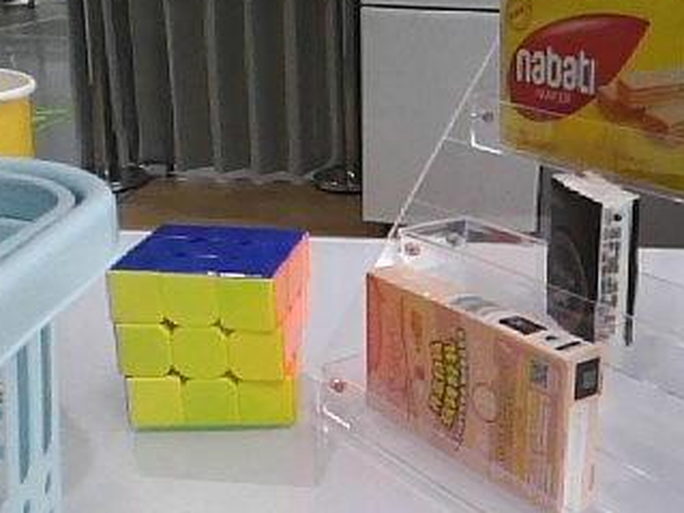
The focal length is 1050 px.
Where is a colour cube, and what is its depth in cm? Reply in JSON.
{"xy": [206, 297], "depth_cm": 55.2}
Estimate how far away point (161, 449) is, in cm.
56.1
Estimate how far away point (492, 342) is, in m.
0.500
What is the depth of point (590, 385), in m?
0.475
